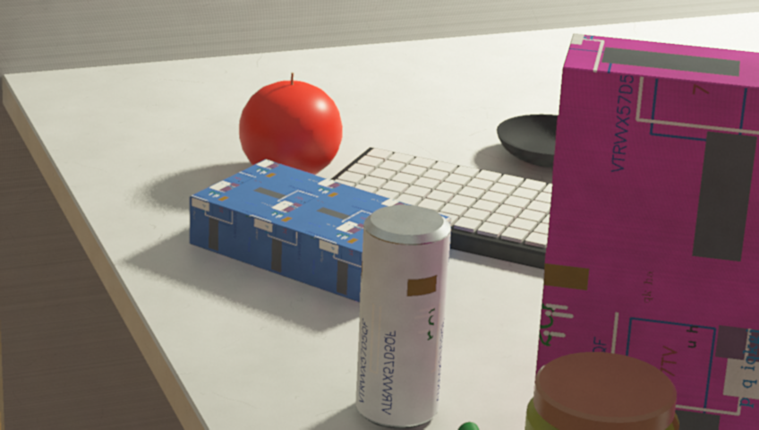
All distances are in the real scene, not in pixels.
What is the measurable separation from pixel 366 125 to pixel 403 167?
13.2 centimetres

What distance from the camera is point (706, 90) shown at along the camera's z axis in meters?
1.031

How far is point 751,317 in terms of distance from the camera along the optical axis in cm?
107.8

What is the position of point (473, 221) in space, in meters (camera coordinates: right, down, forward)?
(0.072, 0.005, 1.480)

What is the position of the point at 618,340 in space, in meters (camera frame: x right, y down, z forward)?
(0.135, 0.071, 1.098)

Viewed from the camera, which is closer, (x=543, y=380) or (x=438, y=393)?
(x=543, y=380)

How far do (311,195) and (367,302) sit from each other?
0.269 metres

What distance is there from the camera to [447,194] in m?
1.525

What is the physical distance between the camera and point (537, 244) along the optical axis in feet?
4.760

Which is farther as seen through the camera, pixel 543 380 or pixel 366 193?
pixel 366 193

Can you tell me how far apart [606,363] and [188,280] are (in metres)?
0.447

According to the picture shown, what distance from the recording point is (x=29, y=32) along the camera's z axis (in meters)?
1.768

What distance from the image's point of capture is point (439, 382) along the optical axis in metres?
1.228

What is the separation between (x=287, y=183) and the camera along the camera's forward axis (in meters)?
1.474

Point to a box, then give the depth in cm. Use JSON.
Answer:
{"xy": [288, 225], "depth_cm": 140.4}

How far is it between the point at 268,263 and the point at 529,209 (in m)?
0.219

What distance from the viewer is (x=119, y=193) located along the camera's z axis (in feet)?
5.058

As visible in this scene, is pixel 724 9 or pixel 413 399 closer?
pixel 413 399
